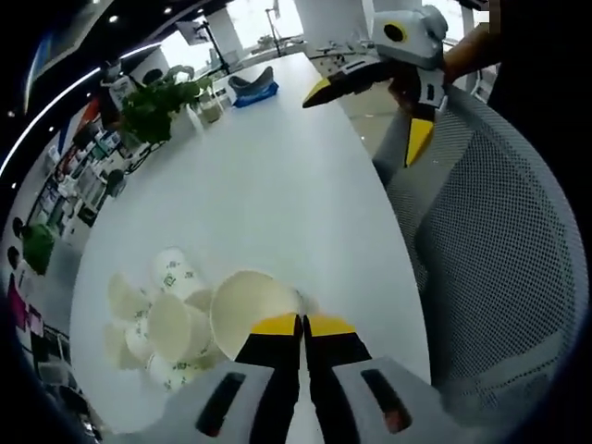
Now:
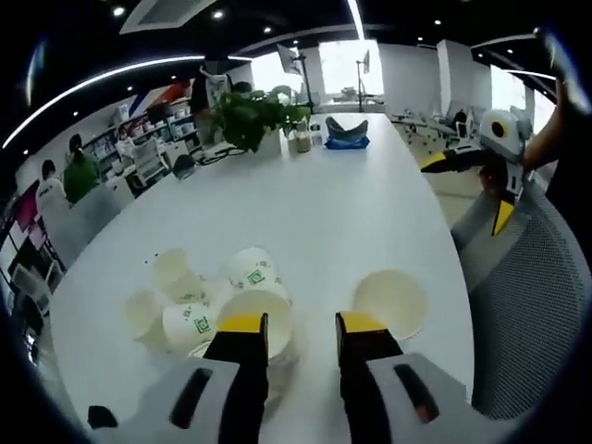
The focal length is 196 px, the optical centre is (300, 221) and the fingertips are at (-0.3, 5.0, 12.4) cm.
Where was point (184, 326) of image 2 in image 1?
[141, 341]
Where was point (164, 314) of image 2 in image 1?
[126, 337]
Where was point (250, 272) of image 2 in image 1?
[164, 277]
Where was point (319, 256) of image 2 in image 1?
[230, 232]
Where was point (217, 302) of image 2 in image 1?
[149, 314]
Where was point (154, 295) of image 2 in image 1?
[113, 324]
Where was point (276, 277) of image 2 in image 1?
[186, 273]
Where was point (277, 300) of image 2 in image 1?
[175, 301]
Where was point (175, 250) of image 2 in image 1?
[115, 275]
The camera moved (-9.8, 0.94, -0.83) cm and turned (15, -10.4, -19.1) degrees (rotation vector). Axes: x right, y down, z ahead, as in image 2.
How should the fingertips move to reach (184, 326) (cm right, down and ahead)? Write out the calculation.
In image 1: (141, 341)
Lens distortion: too large to triangulate
Estimated depth ~ 15.9 cm
Right of the camera ~ -12.2 cm
Down from the camera ~ 11.1 cm
From the fingertips = (right, down, depth) - fingertips = (-12.2, 11.1, 15.9) - (-0.3, 5.0, 12.4) = (-11.9, 6.1, 3.5) cm
Between the fingers? no
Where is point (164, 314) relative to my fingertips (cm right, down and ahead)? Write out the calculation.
In image 1: (126, 337)
Lens distortion: too large to triangulate
Estimated depth ~ 16.2 cm
Right of the camera ~ -15.2 cm
Down from the camera ~ 10.4 cm
From the fingertips = (right, down, depth) - fingertips = (-15.2, 10.4, 16.2) - (-0.3, 5.0, 12.4) = (-14.9, 5.4, 3.8) cm
Between the fingers? no
